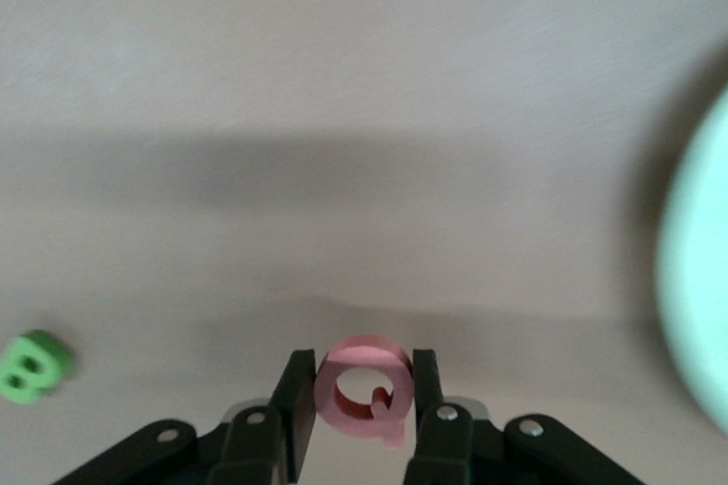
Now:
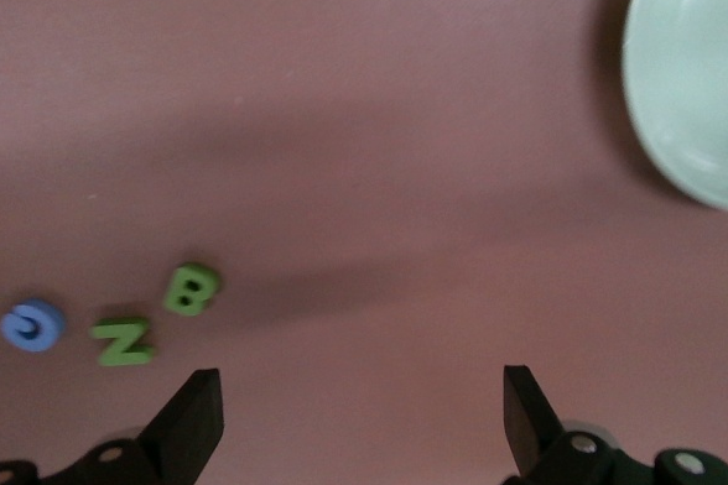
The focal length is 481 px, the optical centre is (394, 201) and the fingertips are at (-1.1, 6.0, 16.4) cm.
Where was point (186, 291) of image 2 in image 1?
[20, 370]
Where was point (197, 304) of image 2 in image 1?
[30, 391]
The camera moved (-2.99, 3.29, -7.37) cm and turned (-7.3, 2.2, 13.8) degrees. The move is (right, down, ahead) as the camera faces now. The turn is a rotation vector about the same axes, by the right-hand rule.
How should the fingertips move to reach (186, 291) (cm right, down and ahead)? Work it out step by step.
Same point in image 1: (20, 370)
Lens distortion: small
Corrected for the turn = (20, 370) rotated by (7.3, -2.2, -13.8) degrees = (52, 392)
Disparity in x = 52 - 186 = -134 px
Pixels from centre = 52 - 394 = -342 px
Depth = (focal length · move right - pixels from centre · move ahead) / disparity = (481 · (-2.99) - (-342) · (-7.37)) / (-134) = (-1438.19 - 2520.54) / (-134) = -3958.73 / (-134) = 29.5 cm
Right of the camera = (x - centre x) · depth / focal length = (186 - 394) · 29.5 / 481 = -12.8 cm
Down from the camera = (y - centre y) · depth / focal length = (291 - 201) · 29.5 / 481 = 5.5 cm
From the fingertips = (right, down, depth) - fingertips = (-12.8, 5.5, 29.5) - (-1.1, 6.0, 16.4) = (-11.7, -0.5, 13.1) cm
Is that point where the fingertips would close? no
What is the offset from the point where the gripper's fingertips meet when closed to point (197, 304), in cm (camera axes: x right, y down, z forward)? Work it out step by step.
Same point in image 1: (30, 391)
Lens distortion: small
Corrected for the turn = (30, 391) rotated by (7.3, -2.2, -13.8) degrees = (68, 408)
Disparity in x = 68 - 197 = -129 px
Pixels from centre = 68 - 394 = -326 px
Depth = (focal length · move right - pixels from centre · move ahead) / disparity = (481 · (-2.99) - (-326) · (-7.37)) / (-129) = (-1438.19 - 2402.62) / (-129) = -3840.81 / (-129) = 29.8 cm
Right of the camera ≈ -12.3 cm
Down from the camera ≈ 6.5 cm
From the fingertips = (right, down, depth) - fingertips = (-12.3, 6.5, 29.8) - (-1.1, 6.0, 16.4) = (-11.2, 0.5, 13.4) cm
Is that point where the fingertips would close? no
